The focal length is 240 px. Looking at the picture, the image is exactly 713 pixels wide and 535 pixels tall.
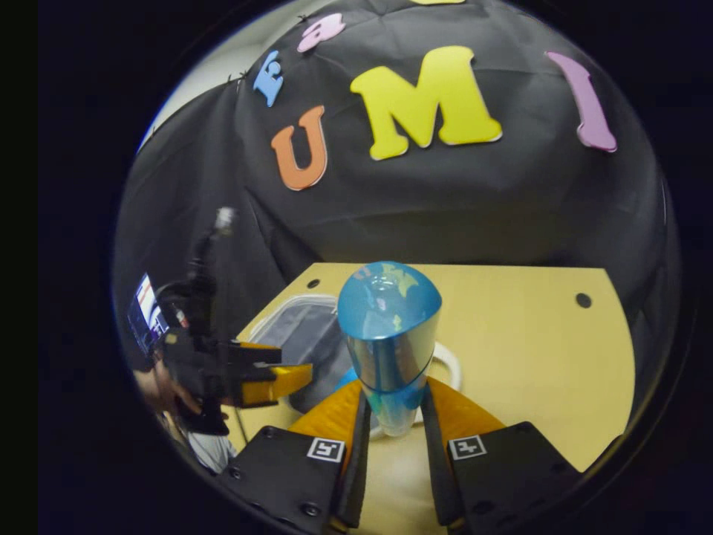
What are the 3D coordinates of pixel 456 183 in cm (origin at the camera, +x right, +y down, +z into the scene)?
(24.0, -24.2, 51.0)

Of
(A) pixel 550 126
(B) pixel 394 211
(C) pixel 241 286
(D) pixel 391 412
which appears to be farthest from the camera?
(C) pixel 241 286

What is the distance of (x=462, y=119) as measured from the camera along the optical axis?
40.7 centimetres

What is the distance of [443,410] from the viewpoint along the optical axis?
0.305ft

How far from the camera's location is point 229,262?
2.643ft

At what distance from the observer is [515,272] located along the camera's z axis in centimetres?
52.4

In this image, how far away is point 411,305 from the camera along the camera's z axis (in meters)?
0.074

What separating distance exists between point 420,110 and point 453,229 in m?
0.381

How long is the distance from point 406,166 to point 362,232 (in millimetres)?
255

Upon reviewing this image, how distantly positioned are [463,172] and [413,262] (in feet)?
1.144

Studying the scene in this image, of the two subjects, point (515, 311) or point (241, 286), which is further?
point (241, 286)

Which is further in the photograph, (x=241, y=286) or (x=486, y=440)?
(x=241, y=286)

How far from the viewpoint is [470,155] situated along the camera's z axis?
0.456m

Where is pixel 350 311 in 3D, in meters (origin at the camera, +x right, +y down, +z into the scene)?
(-0.002, 0.017, 0.079)

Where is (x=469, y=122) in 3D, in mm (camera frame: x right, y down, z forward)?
(244, -394, 404)

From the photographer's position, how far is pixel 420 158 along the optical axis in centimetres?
51.4

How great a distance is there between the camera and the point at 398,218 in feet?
2.076

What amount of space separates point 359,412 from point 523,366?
1.215ft

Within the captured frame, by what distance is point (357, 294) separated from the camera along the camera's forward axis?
0.270 ft

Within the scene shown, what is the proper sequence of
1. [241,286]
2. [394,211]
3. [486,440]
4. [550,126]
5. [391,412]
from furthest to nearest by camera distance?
[241,286] > [394,211] > [550,126] > [391,412] > [486,440]

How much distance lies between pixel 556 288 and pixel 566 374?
26.6 centimetres

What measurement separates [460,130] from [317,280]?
64.8 cm

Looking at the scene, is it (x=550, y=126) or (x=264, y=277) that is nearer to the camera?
(x=550, y=126)
